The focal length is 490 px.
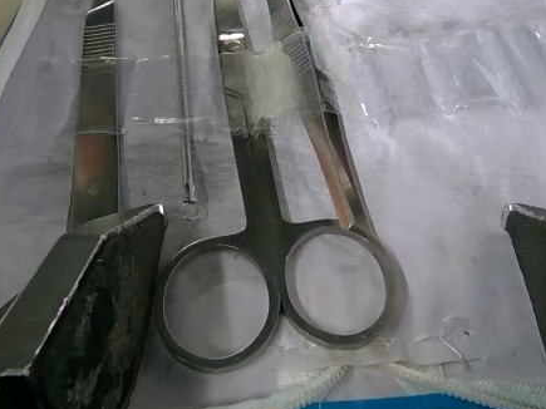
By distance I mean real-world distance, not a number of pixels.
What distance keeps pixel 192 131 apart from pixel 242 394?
61 millimetres

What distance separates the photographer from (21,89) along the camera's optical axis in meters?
0.12

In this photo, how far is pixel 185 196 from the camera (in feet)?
0.35

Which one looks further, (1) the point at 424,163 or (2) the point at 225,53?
(2) the point at 225,53

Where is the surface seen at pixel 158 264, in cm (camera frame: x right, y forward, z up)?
(-2.2, 9.7, -1.2)

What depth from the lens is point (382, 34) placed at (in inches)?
5.22

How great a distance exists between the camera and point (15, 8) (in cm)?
15.1

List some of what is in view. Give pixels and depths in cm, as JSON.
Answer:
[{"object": "thin probe", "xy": [183, 83], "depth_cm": 12.4}]

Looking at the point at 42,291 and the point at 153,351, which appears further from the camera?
the point at 153,351

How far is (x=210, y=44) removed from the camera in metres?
0.13

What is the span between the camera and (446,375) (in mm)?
83

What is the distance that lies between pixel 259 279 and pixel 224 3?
0.288 ft

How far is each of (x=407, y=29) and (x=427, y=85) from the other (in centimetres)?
2.4

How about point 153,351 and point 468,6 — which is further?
point 468,6

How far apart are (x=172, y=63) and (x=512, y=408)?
0.11 metres

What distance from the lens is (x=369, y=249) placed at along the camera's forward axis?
0.10m

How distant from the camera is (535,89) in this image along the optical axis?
117mm

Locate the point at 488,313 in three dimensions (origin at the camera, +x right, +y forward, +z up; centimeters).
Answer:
(4.0, 8.9, -2.0)
